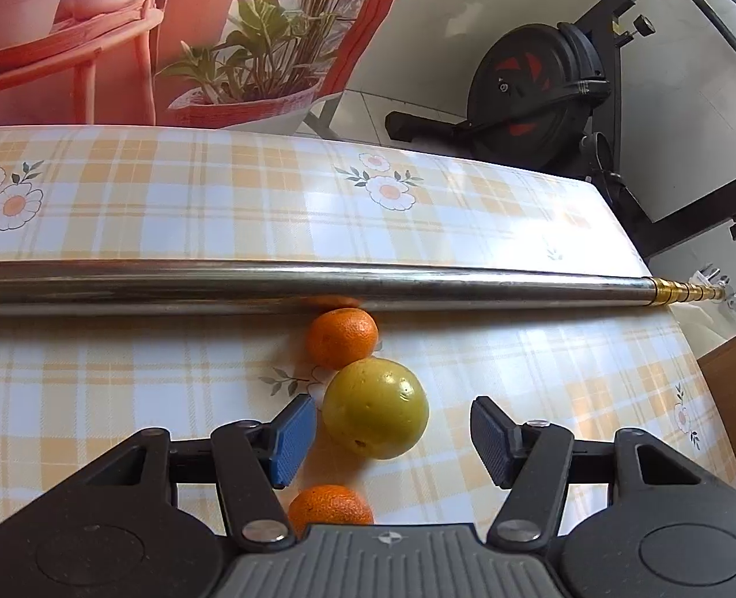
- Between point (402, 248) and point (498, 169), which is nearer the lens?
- point (402, 248)
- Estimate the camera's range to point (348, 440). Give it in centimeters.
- 18.4 centimeters
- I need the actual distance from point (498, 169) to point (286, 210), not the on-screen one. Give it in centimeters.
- 24.7 centimeters
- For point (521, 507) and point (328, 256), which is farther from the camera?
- point (328, 256)
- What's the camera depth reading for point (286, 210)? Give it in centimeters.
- 27.1 centimeters
